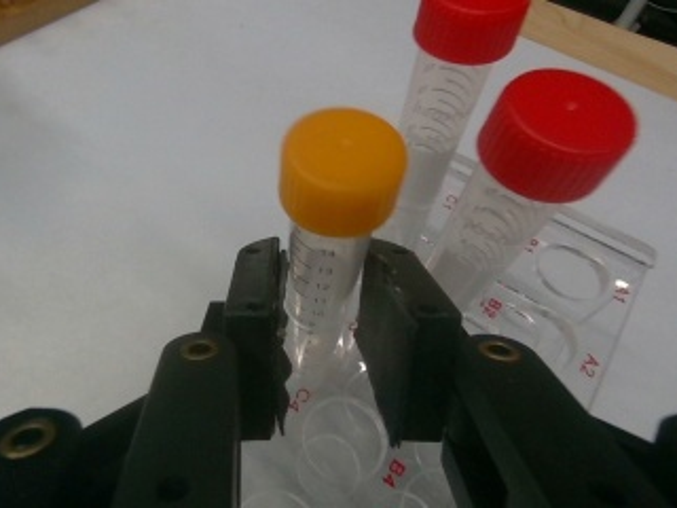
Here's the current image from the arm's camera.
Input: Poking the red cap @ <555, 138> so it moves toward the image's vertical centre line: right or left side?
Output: Right.
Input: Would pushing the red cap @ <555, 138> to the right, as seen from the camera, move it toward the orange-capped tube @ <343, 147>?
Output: No.
